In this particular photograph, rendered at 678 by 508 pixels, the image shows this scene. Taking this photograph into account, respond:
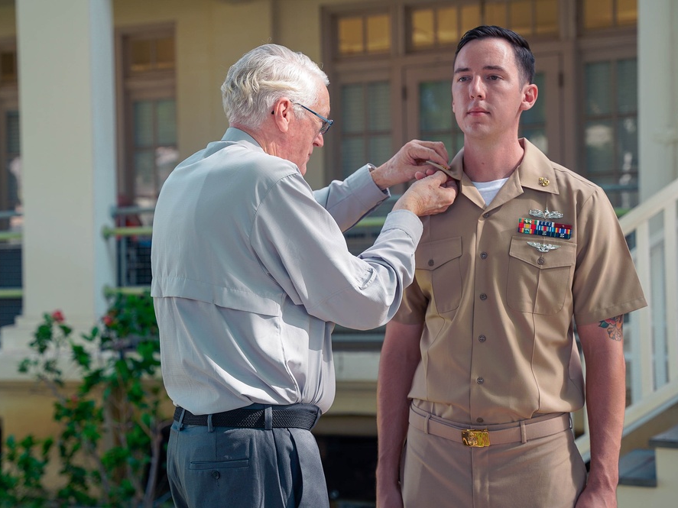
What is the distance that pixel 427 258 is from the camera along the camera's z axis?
2.40 meters

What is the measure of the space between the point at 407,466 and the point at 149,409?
3.31 metres

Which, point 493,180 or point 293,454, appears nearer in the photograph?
point 293,454

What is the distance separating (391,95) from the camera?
8136mm

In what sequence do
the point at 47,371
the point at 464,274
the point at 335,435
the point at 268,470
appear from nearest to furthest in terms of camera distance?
the point at 268,470, the point at 464,274, the point at 47,371, the point at 335,435

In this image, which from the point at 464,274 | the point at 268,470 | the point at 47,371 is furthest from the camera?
the point at 47,371

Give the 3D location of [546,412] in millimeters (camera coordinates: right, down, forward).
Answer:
(574, 437, 2250)

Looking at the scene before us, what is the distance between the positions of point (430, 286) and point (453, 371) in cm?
26

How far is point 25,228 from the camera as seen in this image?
604 cm

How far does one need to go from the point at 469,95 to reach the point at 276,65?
57cm

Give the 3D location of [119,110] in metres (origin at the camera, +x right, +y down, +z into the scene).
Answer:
(-2.39, -1.57, 8.84)

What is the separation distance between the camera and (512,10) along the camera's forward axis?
7.74 m

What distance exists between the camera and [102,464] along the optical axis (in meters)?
5.41

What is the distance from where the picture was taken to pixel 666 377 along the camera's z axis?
15.5ft

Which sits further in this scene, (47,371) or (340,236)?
(47,371)

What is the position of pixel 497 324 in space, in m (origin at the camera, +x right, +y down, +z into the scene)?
(0.45, 0.20, 2.28)

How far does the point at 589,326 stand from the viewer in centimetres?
227

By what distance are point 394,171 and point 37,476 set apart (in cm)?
396

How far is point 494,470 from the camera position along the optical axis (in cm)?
224

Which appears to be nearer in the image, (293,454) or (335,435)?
(293,454)

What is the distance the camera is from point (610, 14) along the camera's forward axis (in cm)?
747

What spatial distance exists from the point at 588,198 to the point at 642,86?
3710 millimetres

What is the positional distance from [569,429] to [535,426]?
0.14 metres
